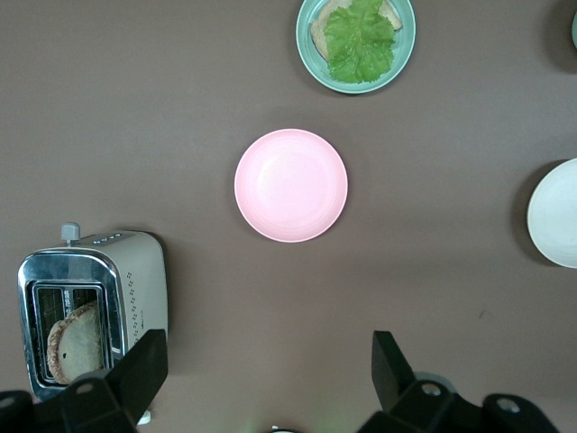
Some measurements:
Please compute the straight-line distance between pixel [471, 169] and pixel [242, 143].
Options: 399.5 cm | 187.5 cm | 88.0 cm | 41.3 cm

41.3 cm

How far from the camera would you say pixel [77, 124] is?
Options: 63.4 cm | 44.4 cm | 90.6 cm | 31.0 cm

63.4 cm

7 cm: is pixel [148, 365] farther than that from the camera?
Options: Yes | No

Yes

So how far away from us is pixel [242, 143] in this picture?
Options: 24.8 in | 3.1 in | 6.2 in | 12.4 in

24.8 in

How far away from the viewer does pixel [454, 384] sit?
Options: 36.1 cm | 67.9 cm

67.9 cm

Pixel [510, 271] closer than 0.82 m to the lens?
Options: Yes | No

Yes

